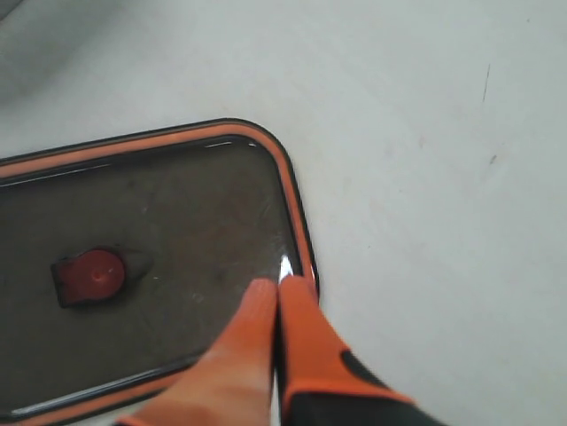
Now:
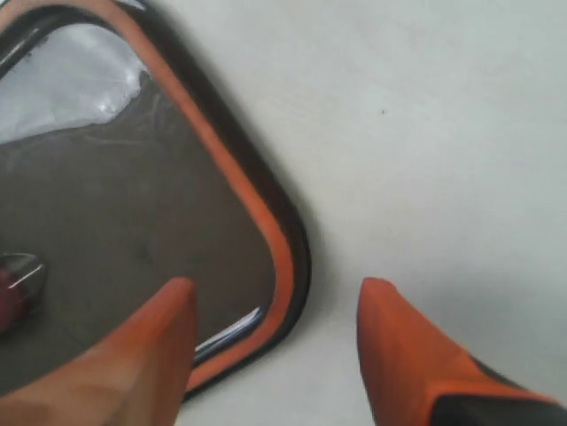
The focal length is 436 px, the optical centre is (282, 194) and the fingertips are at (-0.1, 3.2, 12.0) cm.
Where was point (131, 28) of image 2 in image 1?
[283, 164]
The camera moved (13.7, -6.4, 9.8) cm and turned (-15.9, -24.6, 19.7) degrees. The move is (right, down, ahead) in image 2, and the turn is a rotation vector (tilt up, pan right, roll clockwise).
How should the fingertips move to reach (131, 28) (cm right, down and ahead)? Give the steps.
Same point in image 1: (283, 164)
Lens distortion: small
Corrected for the turn = (283, 164) rotated by (15.9, 24.6, -19.7) degrees = (451, -6)
Shift in x = 451 - 131 = 320 px
Pixels from centre = 451 - 282 = 169 px
Depth = (focal length * move right - pixels from centre * move ahead) / shift = (436 * 13.7 - 169 * 9.8) / 320 = (5973.2 - 1656.2) / 320 = 4317 / 320 = 13.5 cm
Right of the camera = (x - centre x) * depth / focal length = (131 - 282) * 13.5 / 436 = -4.7 cm
Down from the camera = (y - centre y) * depth / focal length = (28 - 194) * 13.5 / 436 = -5.1 cm
Offset = (right, down, depth) - fingertips = (-4.7, -5.1, 13.5) - (-0.1, 3.2, 12.0) = (-4.6, -8.3, 1.5) cm
If I closed now, would that point be between the fingertips? no
